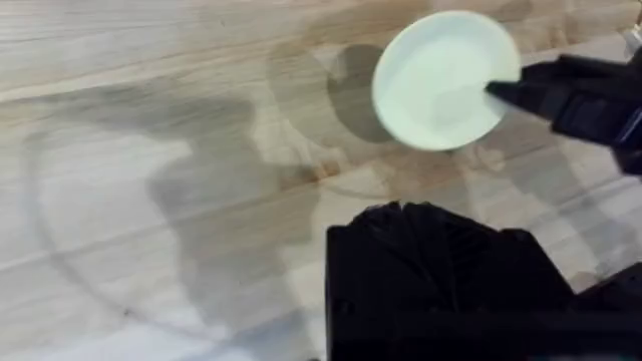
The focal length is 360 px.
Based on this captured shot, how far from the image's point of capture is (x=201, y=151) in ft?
1.192

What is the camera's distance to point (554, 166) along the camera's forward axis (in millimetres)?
538

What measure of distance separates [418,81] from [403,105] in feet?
0.077

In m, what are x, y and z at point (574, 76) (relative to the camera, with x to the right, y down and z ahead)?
(0.218, -0.091, 0.310)

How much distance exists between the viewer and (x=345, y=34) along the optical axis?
15.94 inches

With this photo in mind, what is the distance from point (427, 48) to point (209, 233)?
270 millimetres

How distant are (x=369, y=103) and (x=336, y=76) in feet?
0.166

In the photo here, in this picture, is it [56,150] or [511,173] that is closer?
[56,150]

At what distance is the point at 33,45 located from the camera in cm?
30.7

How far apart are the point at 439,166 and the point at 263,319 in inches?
11.13

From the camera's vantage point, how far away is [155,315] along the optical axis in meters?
0.363

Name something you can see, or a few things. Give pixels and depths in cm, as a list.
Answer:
- plate [435,81]: 31.9 cm

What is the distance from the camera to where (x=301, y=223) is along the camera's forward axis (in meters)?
0.408

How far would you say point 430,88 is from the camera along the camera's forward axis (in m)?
0.321

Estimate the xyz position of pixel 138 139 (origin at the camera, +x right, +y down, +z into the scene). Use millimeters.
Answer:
(-168, -42, 343)

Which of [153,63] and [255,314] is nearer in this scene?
[153,63]

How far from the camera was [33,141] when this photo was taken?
1.031 ft

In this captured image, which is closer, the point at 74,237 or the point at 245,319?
the point at 74,237
